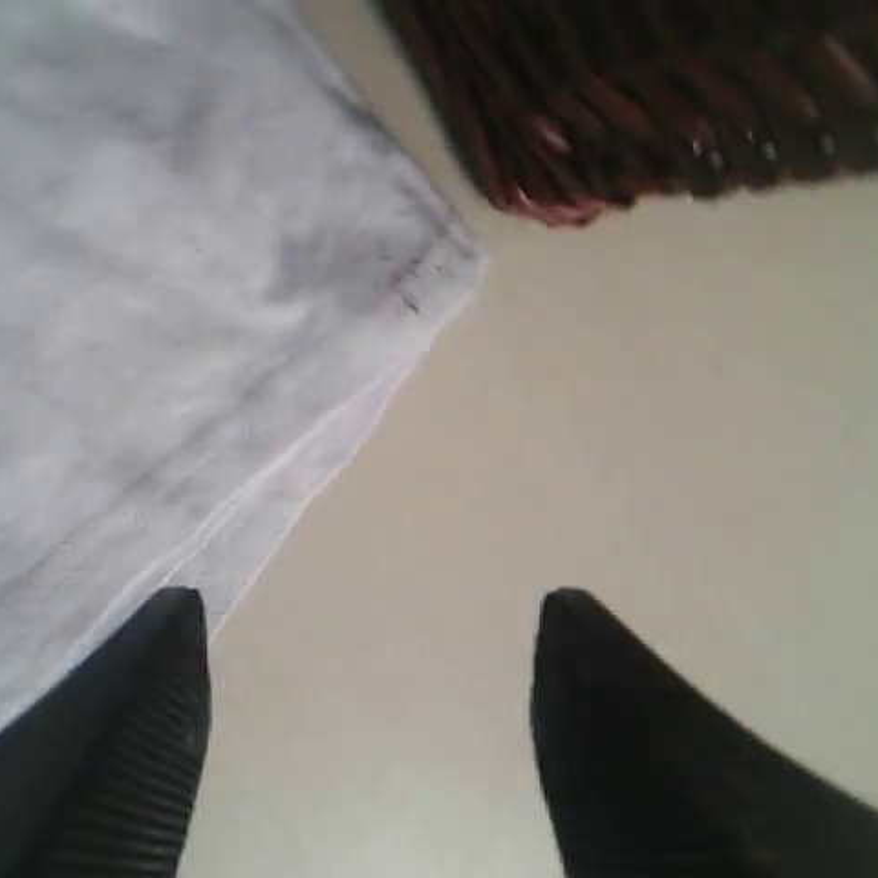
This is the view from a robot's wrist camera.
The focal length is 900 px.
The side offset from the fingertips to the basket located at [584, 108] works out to 5.9 cm right.
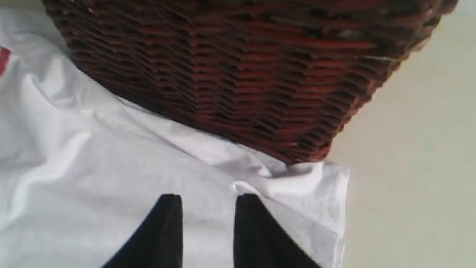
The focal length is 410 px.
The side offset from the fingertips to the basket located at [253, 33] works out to 2.9 cm right.
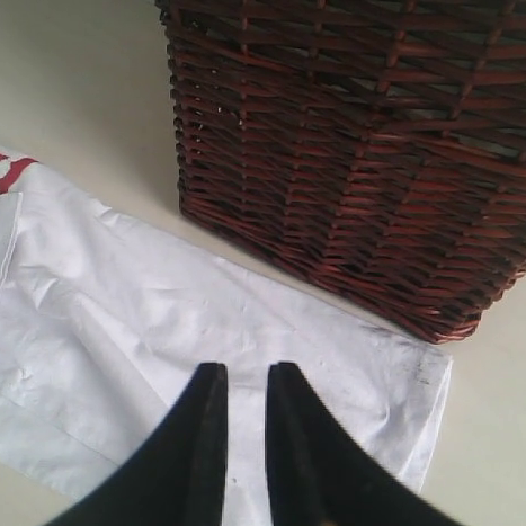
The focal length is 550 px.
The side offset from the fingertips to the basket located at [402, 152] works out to 9.1 cm right.
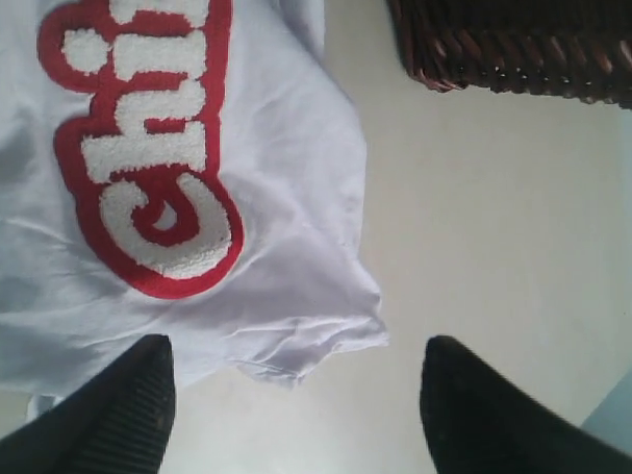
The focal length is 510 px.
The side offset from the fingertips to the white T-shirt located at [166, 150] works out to 7.0 cm left.
